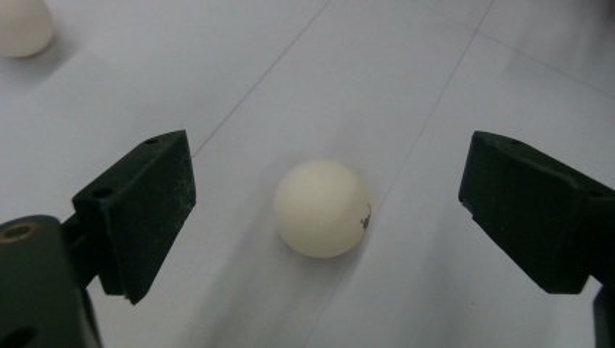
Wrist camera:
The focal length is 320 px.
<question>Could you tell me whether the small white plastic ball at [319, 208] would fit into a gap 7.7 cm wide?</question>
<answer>Yep.</answer>
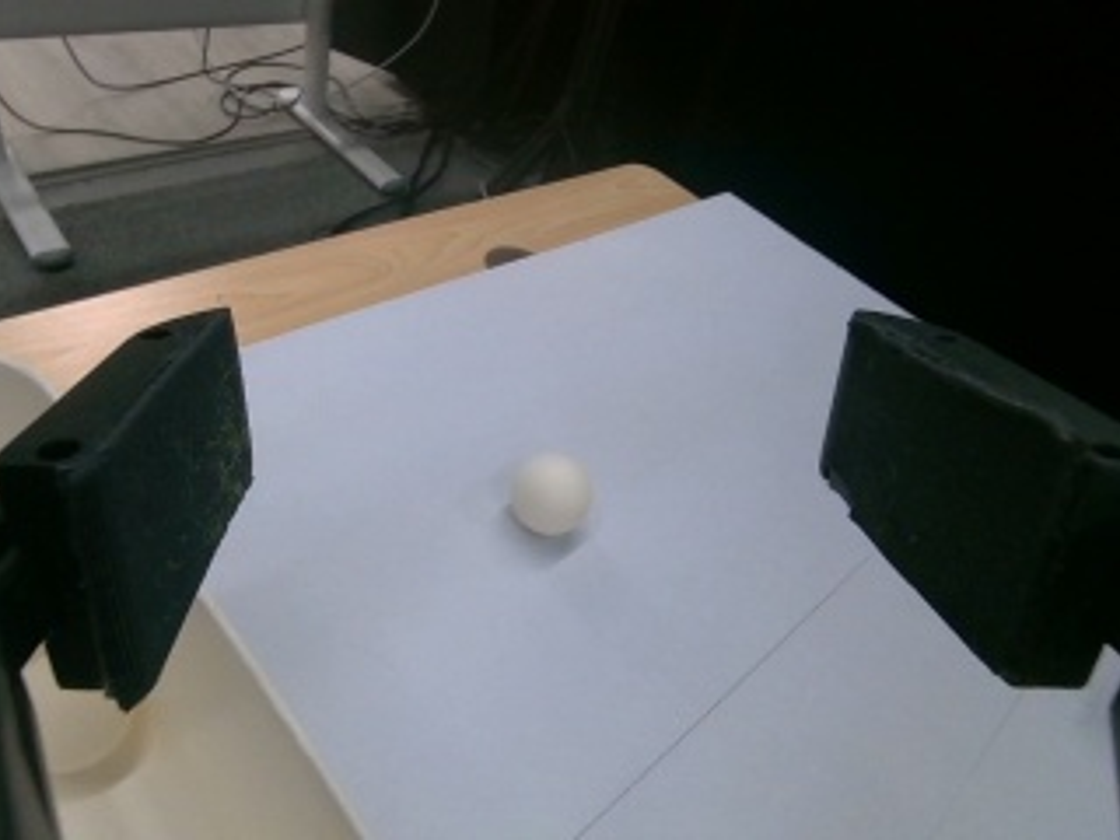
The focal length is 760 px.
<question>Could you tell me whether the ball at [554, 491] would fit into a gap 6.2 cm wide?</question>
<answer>Yep.</answer>
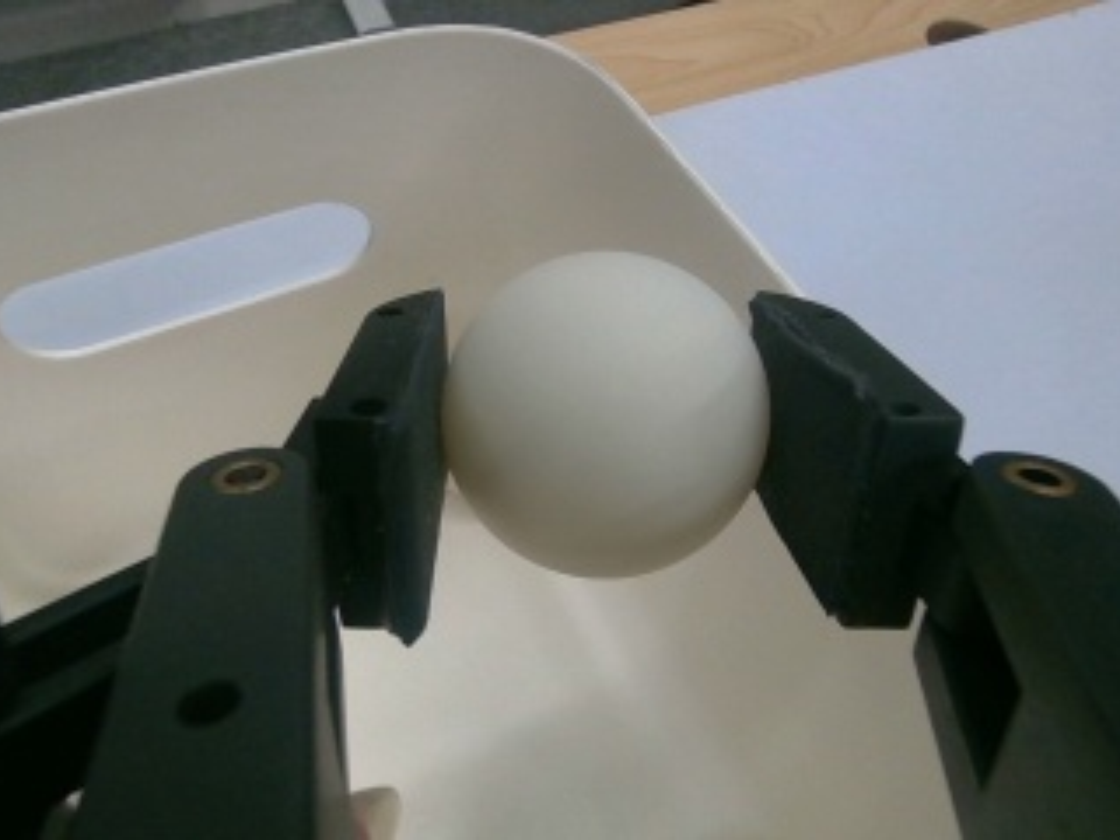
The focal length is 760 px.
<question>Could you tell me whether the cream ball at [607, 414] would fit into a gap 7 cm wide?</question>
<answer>Yep.</answer>
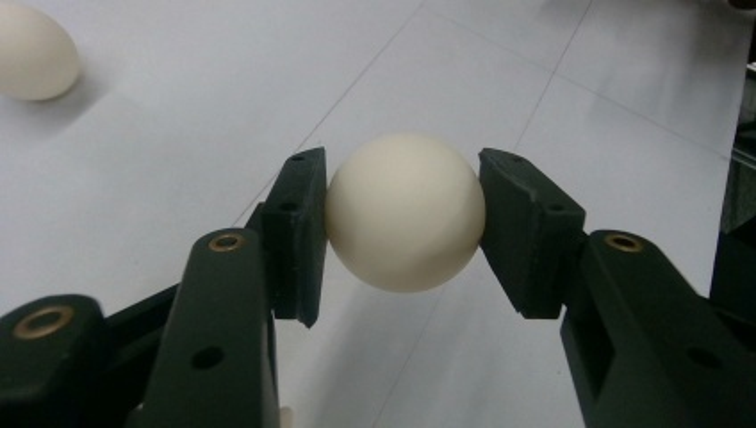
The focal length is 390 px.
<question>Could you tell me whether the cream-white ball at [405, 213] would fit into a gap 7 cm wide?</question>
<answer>Yep.</answer>
